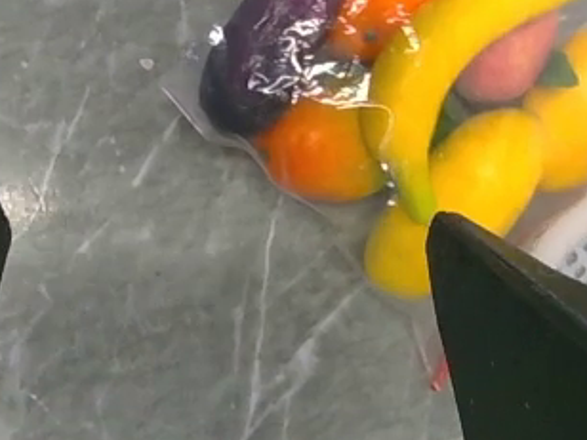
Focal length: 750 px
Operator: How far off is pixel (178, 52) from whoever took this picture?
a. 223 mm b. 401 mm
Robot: b.
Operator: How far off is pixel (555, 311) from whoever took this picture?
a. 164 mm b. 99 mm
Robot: b.
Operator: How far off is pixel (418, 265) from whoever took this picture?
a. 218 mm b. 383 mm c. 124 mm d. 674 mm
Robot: b.
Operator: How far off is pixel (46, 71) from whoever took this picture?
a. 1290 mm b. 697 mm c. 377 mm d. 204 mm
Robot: c.
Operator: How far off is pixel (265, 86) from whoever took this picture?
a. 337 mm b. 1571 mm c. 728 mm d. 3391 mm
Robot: a.
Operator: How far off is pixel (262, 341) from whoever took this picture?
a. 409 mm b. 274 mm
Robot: a.
